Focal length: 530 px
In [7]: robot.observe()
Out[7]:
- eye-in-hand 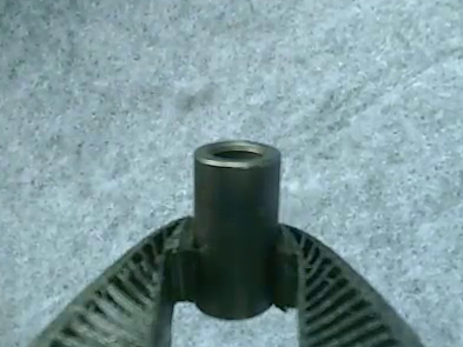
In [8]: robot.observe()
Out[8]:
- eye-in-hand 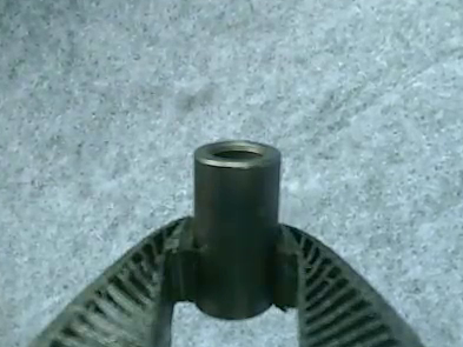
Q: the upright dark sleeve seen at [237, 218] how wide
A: Around 1.8 cm.
